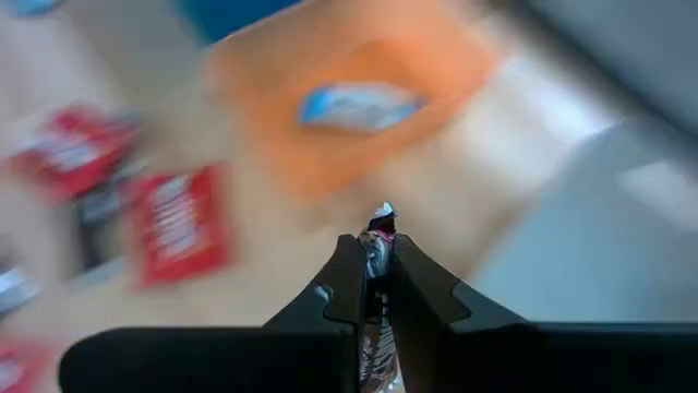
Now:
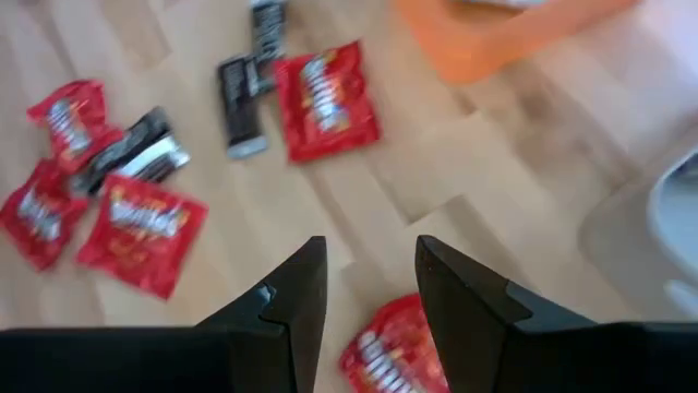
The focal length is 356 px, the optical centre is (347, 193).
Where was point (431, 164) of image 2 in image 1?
[286, 280]
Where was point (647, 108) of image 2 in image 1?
[464, 211]
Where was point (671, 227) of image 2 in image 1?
hidden
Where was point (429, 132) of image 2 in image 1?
[282, 248]
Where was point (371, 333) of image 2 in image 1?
out of view
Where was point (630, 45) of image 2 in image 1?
[448, 155]
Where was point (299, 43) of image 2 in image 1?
[151, 162]
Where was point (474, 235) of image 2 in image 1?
hidden
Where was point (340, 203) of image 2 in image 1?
hidden
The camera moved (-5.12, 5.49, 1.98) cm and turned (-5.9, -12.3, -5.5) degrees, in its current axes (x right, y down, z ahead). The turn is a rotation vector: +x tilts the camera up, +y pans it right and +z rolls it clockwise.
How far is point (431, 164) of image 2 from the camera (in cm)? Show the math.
Same point in image 1: (286, 280)
Lens distortion: small
Corrected for the turn = (286, 280) rotated by (5.9, 12.3, 5.5) degrees = (357, 238)
Shift in x = 357 - 431 = -74 px
Pixels from centre = 357 - 347 = 10 px
Depth = (focal length × move right - pixels from centre × move ahead) / shift = (356 × (-5.12) - 10 × 1.98) / (-74) = (-1822.72 - 19.8) / (-74) = -1842.52 / (-74) = 24.9 cm
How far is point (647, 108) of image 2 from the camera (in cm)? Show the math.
Same point in image 1: (464, 211)
Lens distortion: small
Corrected for the turn = (464, 211) rotated by (5.9, 12.3, 5.5) degrees = (556, 190)
Shift in x = 556 - 647 = -91 px
Pixels from centre = 556 - 347 = 209 px
Depth = (focal length × move right - pixels from centre × move ahead) / shift = (356 × (-5.12) - 209 × 1.98) / (-91) = (-1822.72 - 413.82) / (-91) = -2236.54 / (-91) = 24.6 cm
